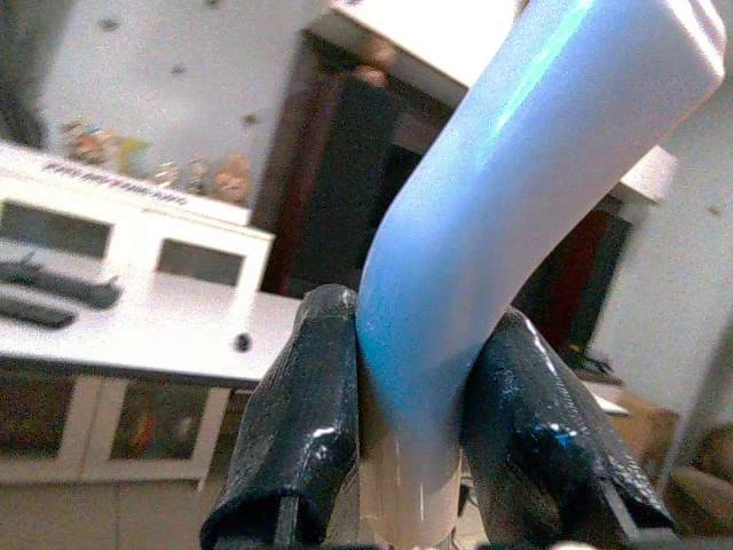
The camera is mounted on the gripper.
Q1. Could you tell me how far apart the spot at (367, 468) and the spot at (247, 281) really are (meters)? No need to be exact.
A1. 1.12 metres

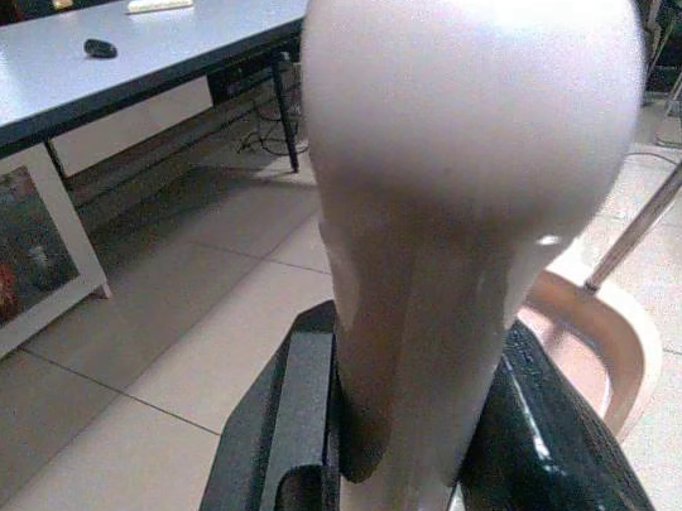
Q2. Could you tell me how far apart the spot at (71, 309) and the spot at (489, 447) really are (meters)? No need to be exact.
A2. 1.34 metres

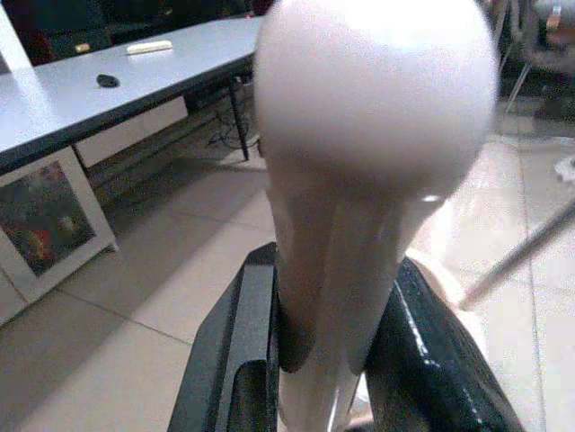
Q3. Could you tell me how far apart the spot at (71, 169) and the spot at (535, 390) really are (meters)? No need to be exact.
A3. 1.29 metres

